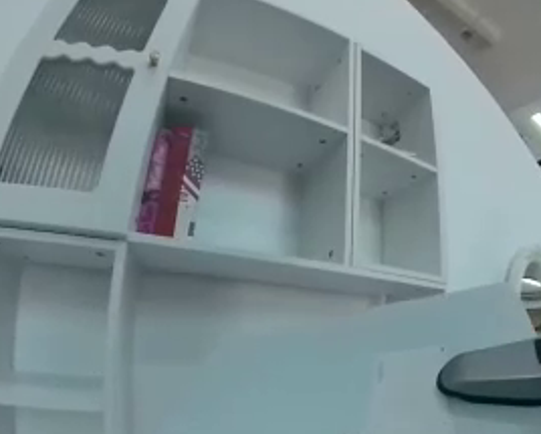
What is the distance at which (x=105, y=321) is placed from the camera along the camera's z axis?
618 millimetres

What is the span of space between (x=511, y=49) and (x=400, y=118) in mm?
5131

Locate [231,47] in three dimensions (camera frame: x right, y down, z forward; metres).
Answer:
(-0.122, -0.492, 0.881)

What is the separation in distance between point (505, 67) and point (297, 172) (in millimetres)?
5488

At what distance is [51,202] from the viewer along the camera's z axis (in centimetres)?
44.0

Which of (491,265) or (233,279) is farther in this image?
(491,265)

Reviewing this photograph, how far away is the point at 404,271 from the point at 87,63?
76.5 cm

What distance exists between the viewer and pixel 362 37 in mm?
1235

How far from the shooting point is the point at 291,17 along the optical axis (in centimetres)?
77.1

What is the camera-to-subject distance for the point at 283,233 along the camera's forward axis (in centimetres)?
82.1

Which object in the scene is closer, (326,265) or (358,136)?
(326,265)

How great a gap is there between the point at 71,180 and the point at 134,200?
10.6 centimetres

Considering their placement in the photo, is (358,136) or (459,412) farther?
(358,136)

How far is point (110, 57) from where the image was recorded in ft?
1.79

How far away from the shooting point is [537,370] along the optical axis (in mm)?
105

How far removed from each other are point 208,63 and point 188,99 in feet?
1.13

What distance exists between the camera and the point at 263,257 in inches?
21.20

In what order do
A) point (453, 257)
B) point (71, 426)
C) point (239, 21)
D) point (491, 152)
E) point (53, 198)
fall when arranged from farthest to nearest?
point (491, 152), point (453, 257), point (239, 21), point (71, 426), point (53, 198)

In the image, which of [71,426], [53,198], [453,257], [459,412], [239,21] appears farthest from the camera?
[453,257]

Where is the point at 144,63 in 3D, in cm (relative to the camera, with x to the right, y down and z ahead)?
(-23.6, -29.0, 56.2)

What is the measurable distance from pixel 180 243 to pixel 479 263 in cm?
119.2

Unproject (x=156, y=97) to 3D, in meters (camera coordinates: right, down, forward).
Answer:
(-0.203, -0.215, 0.549)

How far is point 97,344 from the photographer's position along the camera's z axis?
0.60 meters
